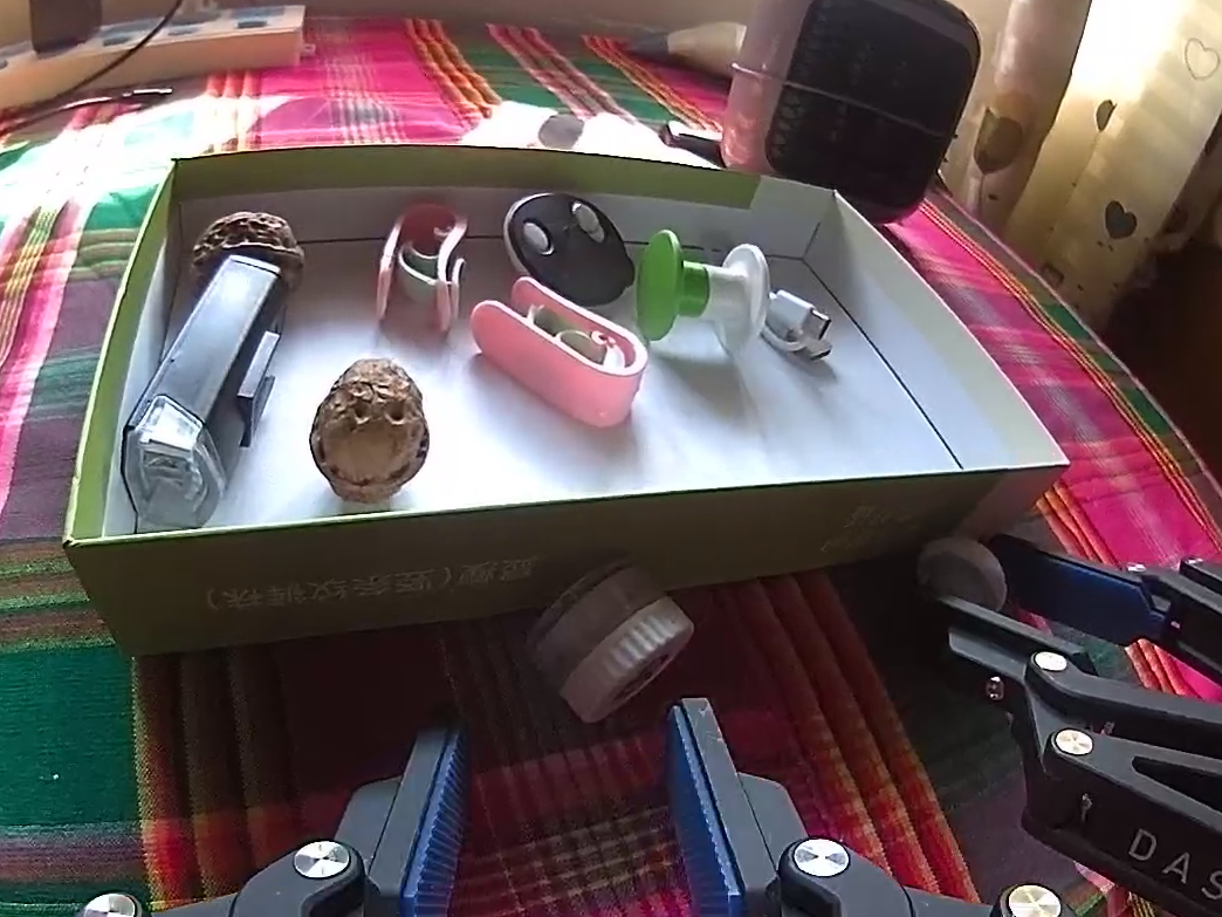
Q: Can I get the width of the walnut at [369, 442]? (Unit: millimetres) Tell me briefly.
A: Maybe 25 mm.
Q: Range to the box at [753, 488]? (Unit: millimetres) Tell me briefly.
A: The depth is 130 mm.
